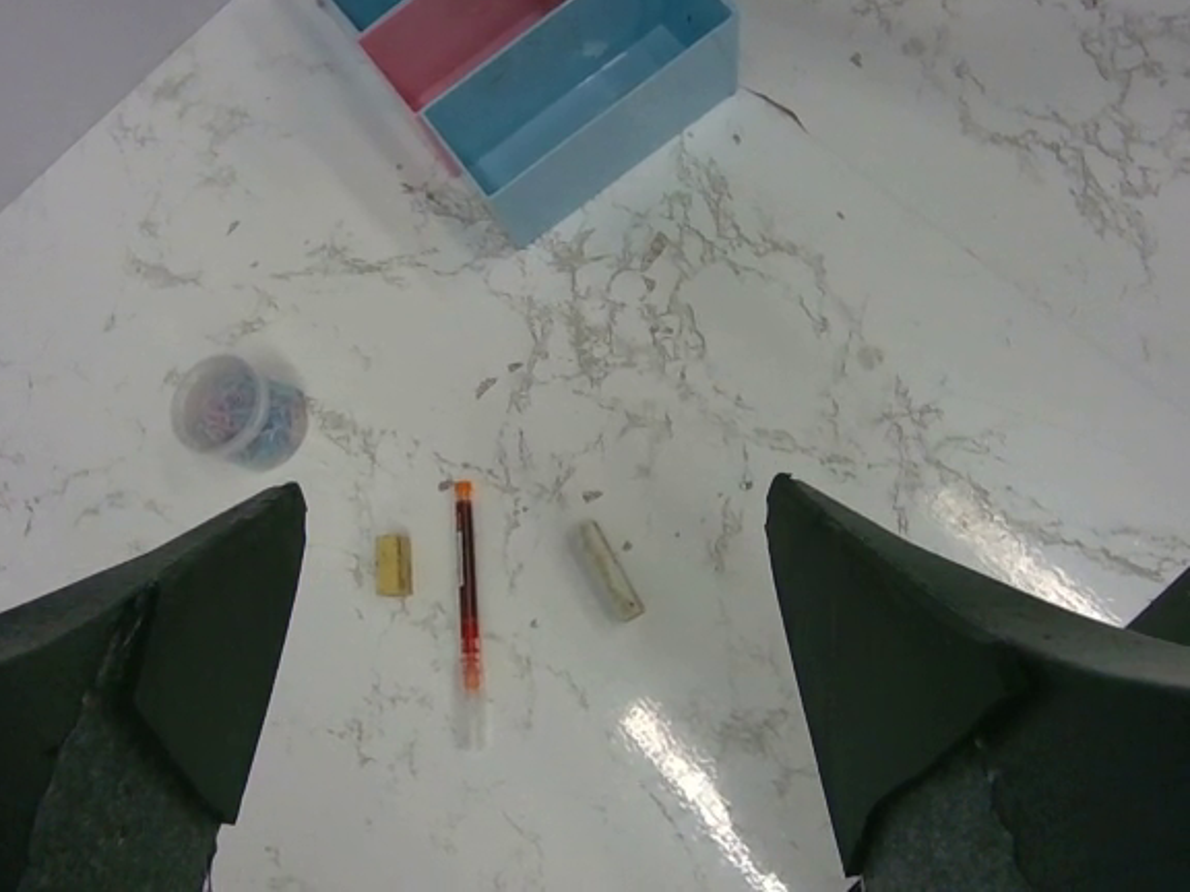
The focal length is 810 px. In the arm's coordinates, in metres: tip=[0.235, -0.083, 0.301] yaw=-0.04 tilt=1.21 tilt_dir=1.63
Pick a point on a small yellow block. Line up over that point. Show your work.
Small yellow block: pixel (393, 546)
Going straight down, the gripper lands at: (693, 607)
Gap right in the image: about -0.158 m
Gap up in the image: about 0.035 m
Image right, in the arm's axes = (cos(yaw), sin(yaw)) = (cos(-0.04), sin(-0.04)) = (0.999, -0.040)
Image up, in the arm's axes = (-sin(yaw), cos(yaw)) = (0.040, 0.999)
Move = gap right * image right + gap up * image up = -0.158 * (0.999, -0.040) + 0.035 * (0.040, 0.999) = (-0.156, 0.041) m
Goal = tip + move = (0.235, -0.083) + (-0.156, 0.041) = (0.079, -0.042) m
Distance to move = sqrt((-0.156)^2 + 0.041^2) = 0.161 m
Lined up before moving (within 0.02 m)? 0.161 >= 0.02, so no
